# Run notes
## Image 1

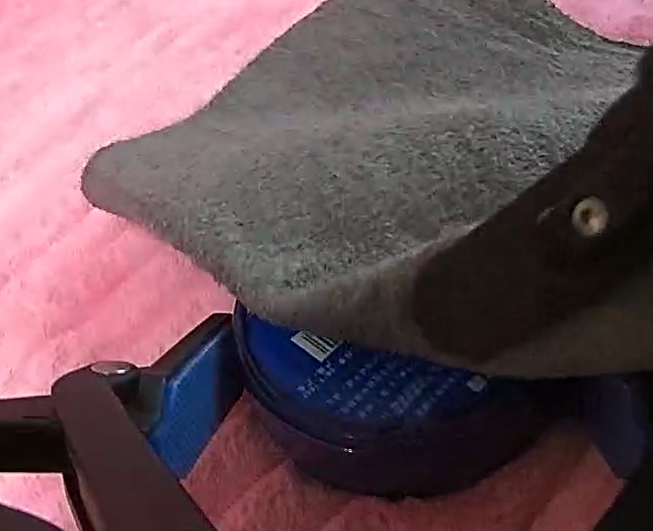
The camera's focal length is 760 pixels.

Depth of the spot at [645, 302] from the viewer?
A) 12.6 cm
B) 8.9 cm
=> B
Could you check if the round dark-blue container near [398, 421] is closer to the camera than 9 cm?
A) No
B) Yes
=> A
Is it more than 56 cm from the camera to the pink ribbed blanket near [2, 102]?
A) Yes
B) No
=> B
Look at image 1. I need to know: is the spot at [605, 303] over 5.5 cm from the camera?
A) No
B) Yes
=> B
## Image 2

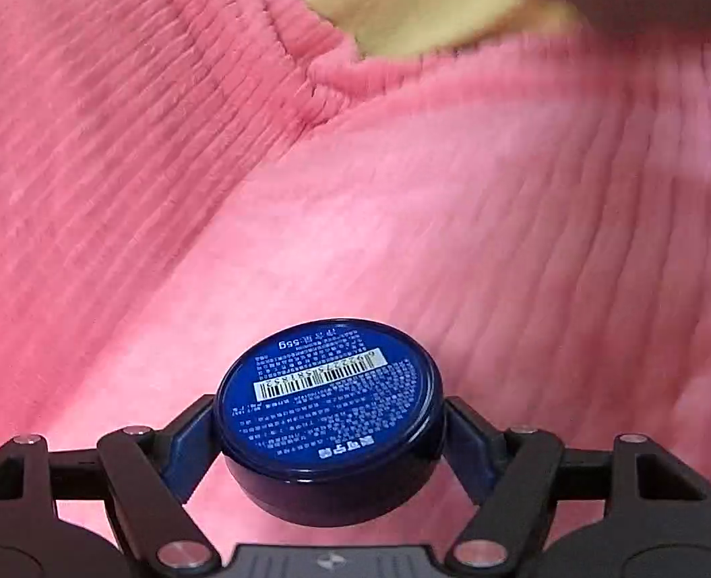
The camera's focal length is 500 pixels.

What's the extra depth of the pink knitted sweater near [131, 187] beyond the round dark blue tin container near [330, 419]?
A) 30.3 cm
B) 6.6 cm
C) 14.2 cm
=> A
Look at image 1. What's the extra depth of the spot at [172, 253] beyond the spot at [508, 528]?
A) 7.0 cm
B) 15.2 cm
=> A
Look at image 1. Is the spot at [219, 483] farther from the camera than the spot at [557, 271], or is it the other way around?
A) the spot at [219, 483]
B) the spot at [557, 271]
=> A
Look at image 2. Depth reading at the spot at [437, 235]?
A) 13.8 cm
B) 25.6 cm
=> B
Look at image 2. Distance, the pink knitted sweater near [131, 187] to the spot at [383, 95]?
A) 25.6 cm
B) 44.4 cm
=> A
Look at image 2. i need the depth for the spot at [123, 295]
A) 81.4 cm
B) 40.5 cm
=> B
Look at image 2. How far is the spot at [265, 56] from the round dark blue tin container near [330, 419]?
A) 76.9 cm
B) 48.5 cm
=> B
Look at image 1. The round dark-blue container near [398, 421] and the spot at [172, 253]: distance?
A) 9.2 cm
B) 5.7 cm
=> A
